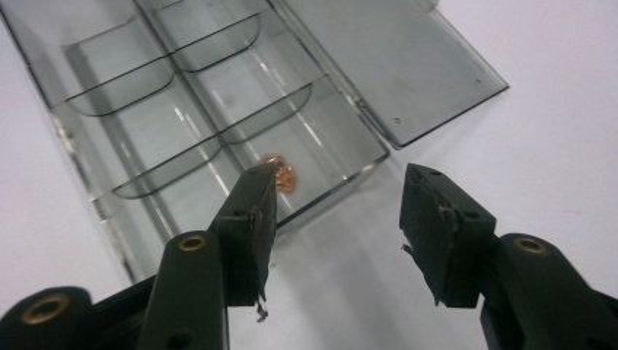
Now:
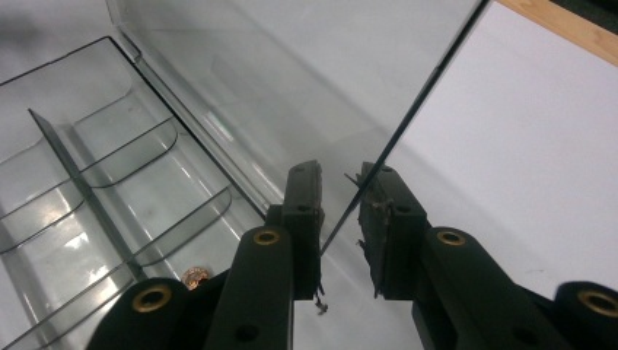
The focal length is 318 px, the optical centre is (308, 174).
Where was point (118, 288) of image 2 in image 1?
[208, 156]
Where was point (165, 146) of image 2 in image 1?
[246, 42]
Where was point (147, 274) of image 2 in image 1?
[232, 151]
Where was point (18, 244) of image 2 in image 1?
[115, 110]
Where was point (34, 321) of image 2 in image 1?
[132, 174]
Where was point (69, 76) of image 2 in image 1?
out of view
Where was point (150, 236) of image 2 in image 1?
[231, 121]
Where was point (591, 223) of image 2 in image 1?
out of view
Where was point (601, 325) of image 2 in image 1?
on the gripper
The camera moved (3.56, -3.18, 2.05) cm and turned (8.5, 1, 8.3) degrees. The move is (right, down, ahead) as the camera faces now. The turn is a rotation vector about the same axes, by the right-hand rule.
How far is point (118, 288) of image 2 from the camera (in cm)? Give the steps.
In image 1: (208, 156)
Lens distortion: small
With the camera's turn undone = (208, 156) rotated by (-8.5, -1, -8.3) degrees = (203, 218)
Disparity in x = 203 - 118 = 85 px
Pixels from centre = 203 - 308 = -105 px
Depth = (focal length · move right - pixels from centre · move ahead) / disparity = (318 · 3.56 - (-105) · 2.05) / 85 = (1132.08 - (-215.25)) / 85 = 1347.33 / 85 = 15.9 cm
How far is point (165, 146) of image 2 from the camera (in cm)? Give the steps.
In image 1: (246, 42)
Lens distortion: small
With the camera's turn undone = (246, 42) rotated by (-8.5, -1, -8.3) degrees = (229, 104)
Disparity in x = 229 - 165 = 64 px
Pixels from centre = 229 - 308 = -79 px
Depth = (focal length · move right - pixels from centre · move ahead) / disparity = (318 · 3.56 - (-79) · 2.05) / 64 = (1132.08 - (-161.95)) / 64 = 1294.03 / 64 = 20.2 cm
